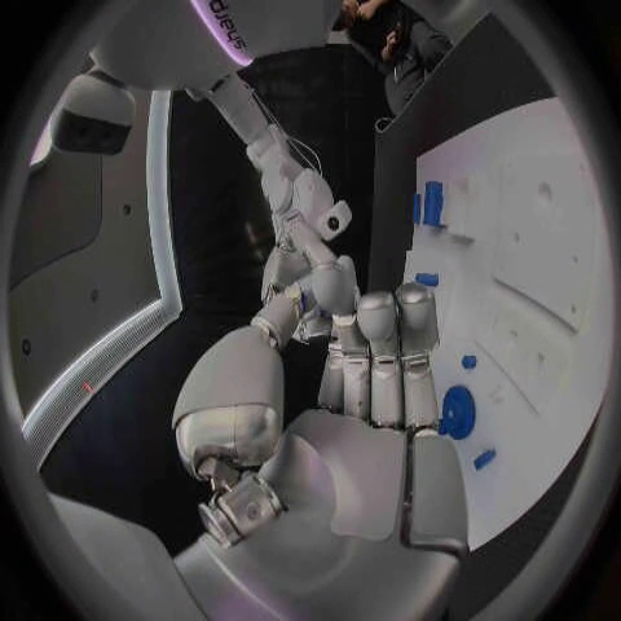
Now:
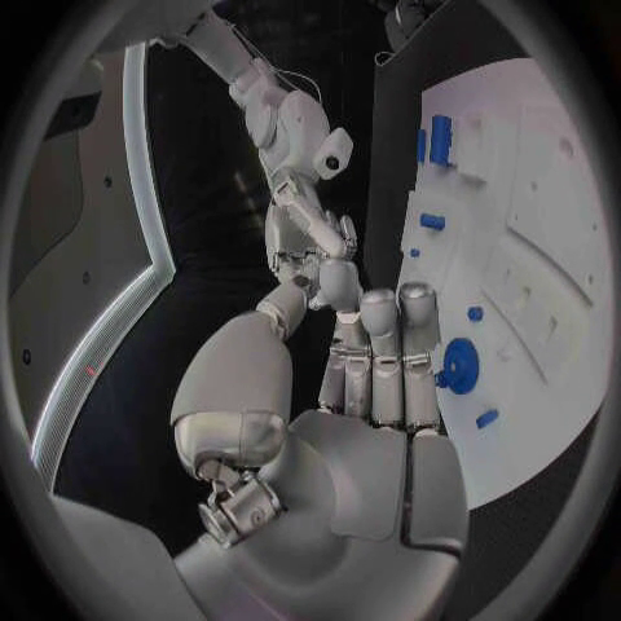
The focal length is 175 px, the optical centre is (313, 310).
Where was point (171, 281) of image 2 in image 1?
[177, 318]
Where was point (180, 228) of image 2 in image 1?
[190, 269]
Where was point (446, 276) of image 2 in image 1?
[442, 329]
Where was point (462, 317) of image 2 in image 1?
[457, 366]
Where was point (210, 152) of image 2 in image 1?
[224, 201]
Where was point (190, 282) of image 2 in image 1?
[195, 323]
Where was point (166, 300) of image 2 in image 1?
[170, 336]
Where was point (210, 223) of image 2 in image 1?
[219, 269]
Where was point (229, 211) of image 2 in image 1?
[238, 260]
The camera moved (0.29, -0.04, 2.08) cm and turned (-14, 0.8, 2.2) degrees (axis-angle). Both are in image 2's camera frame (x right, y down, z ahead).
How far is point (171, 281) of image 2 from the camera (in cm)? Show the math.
In image 1: (177, 318)
Lens distortion: too large to triangulate
Estimated depth ~ 130.3 cm
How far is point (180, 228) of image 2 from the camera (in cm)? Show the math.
In image 1: (190, 269)
Lens distortion: too large to triangulate
Estimated depth ~ 110.2 cm
